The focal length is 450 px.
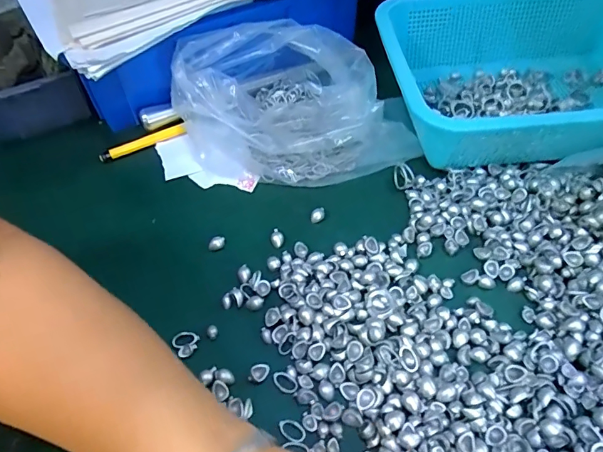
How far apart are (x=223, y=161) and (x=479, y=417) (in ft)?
0.877

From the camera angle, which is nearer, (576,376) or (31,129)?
(576,376)

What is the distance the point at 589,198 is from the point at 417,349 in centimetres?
16.8

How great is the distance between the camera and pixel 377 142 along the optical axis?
38.9 cm

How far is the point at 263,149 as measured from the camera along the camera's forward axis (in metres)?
0.381

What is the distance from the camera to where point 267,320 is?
30.0 cm

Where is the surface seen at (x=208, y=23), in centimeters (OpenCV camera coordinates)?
(-7.7, -16.8, 37.5)

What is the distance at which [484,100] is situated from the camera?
0.418m

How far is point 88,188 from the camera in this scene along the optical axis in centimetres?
40.9

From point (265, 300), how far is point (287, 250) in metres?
0.043

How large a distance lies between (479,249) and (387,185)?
3.52 inches

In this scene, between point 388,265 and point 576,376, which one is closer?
point 576,376

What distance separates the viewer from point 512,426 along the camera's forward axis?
0.835ft

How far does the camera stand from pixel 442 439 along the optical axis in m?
0.242

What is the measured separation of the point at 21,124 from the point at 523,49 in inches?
19.30

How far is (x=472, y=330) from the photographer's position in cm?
29.0

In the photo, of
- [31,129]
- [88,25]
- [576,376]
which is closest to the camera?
[576,376]

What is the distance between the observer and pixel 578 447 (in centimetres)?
24.3

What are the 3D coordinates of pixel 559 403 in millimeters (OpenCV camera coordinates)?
(148, 102, 261)

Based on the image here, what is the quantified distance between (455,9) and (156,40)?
27.6cm

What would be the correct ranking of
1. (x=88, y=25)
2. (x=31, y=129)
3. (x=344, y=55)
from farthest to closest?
(x=31, y=129) > (x=344, y=55) > (x=88, y=25)

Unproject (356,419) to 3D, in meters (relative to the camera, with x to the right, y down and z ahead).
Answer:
(0.032, 0.111, 0.260)

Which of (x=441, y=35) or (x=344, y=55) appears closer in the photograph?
(x=344, y=55)
